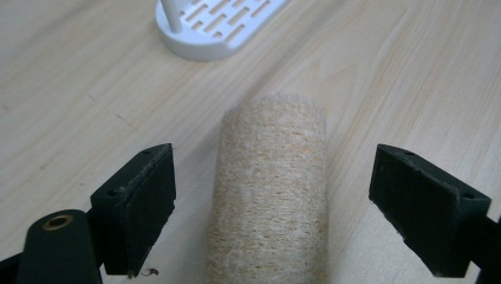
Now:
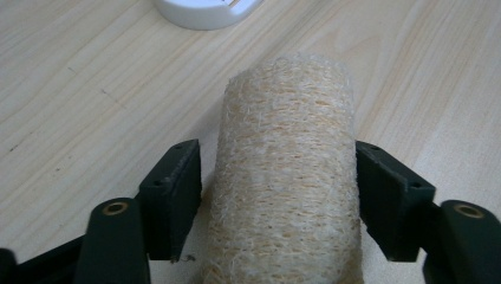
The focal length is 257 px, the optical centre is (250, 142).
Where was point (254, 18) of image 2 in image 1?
[248, 50]
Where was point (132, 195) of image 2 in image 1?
hidden
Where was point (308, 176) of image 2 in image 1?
[284, 192]
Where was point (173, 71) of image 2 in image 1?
[178, 98]
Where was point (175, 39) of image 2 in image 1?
[180, 69]
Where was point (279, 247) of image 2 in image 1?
[261, 246]
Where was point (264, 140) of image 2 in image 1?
[251, 163]
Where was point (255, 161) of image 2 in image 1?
[244, 180]
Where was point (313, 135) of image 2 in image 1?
[289, 160]
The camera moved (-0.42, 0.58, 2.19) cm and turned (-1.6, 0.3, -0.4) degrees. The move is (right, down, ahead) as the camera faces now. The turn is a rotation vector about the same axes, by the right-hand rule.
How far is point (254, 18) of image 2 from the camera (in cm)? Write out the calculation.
In image 1: (248, 50)
Lens distortion: small
Corrected for the turn = (248, 50) rotated by (1.6, -0.3, 0.4) degrees = (247, 42)
Disparity in y = 42 − 18 = 24 px
Pixels from centre = 42 − 142 = -100 px
Depth = (focal length × move down − pixels from centre × move ahead) / disparity = (257 × 0.58 − (-100) × 2.19) / 24 = (149.06 − (-219)) / 24 = 368.06 / 24 = 15.3 cm
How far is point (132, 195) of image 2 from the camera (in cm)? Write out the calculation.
In image 1: hidden, so can't triangulate
Depth by eye ≈ 11.3 cm
